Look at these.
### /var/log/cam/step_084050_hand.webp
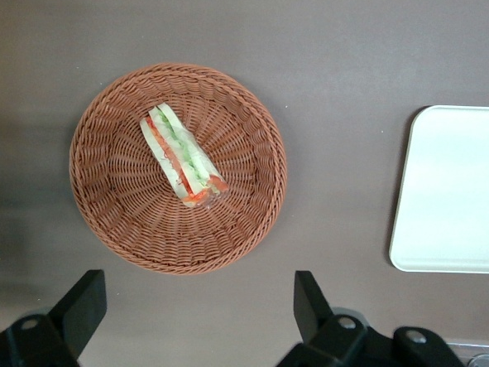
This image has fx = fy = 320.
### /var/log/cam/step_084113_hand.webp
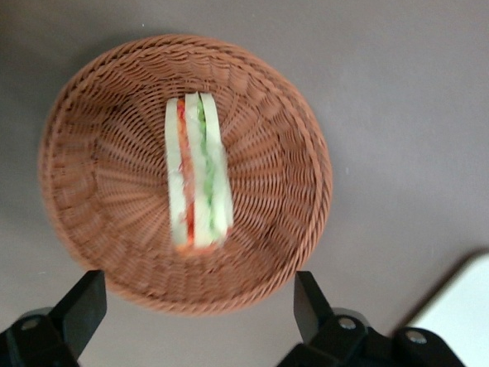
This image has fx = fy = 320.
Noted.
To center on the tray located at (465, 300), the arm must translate right.
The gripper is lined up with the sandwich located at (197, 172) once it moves 0.012 m to the left and 0.034 m up.
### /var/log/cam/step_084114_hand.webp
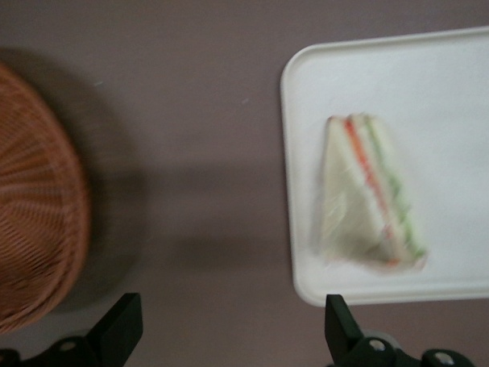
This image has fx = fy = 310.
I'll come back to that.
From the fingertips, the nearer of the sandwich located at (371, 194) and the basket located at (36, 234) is the sandwich.
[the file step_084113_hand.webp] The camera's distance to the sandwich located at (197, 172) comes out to 0.269 m.
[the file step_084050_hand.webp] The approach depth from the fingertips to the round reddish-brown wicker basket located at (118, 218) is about 0.307 m.
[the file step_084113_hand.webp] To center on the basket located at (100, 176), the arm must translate left.
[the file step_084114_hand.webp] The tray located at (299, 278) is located 0.196 m from the end effector's fingertips.
